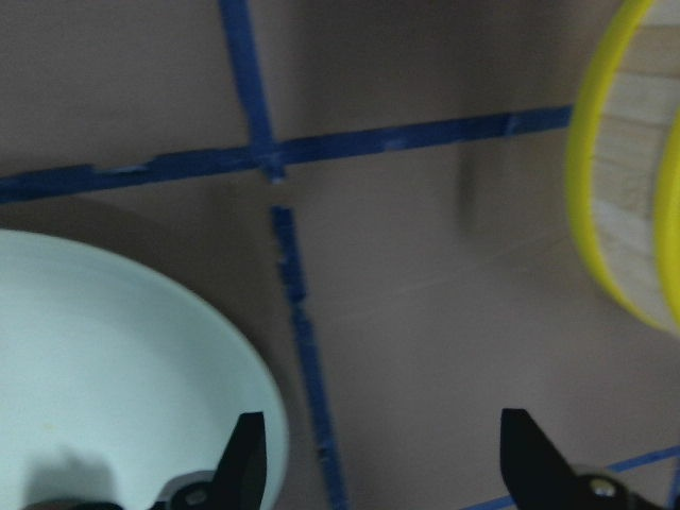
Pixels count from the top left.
Q: Can you tell how far the point at (424, 142) is from the camera?
A: 8.0 inches
Q: Depth of the point at (598, 173) from the viewer?
A: 8.1 inches
Q: Which object has the greater depth, the point at (573, 292) or the point at (342, 233)?
A: the point at (573, 292)
